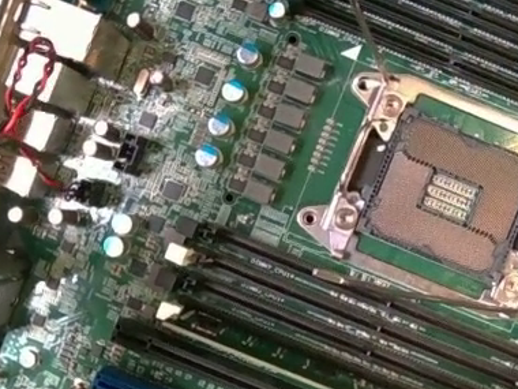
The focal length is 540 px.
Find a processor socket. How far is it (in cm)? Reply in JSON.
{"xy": [458, 189], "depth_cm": 20.9}
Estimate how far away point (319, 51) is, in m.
0.209
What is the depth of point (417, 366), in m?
0.207
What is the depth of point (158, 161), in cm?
21.1
